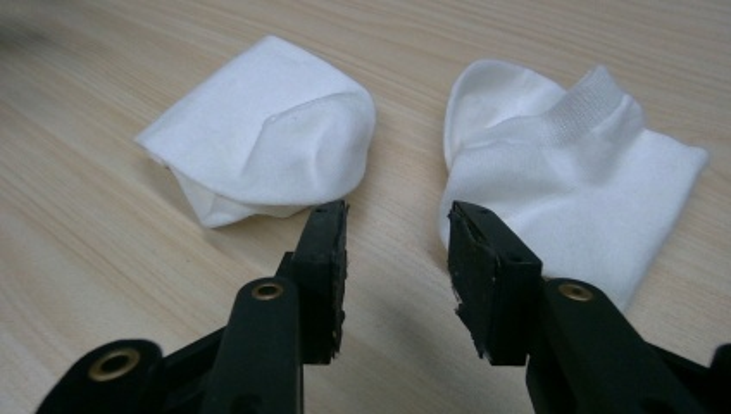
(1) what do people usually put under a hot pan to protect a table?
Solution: a trivet
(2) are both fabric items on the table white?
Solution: yes, both
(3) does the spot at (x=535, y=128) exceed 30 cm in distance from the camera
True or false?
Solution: False
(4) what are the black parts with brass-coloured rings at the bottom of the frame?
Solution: gripper fingers
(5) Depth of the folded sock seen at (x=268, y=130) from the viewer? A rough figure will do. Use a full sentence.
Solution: The distance between the camera and the folded sock seen at (x=268, y=130) comes out to 15 cm.
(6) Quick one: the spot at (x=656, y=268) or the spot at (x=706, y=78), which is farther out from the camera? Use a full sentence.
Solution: As for the spot at (x=706, y=78) and the spot at (x=656, y=268), the farther away is the spot at (x=706, y=78).
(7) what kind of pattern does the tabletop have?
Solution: It has a light wood-grain pattern with fine streaks.
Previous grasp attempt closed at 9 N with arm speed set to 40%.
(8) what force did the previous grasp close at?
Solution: 9 N
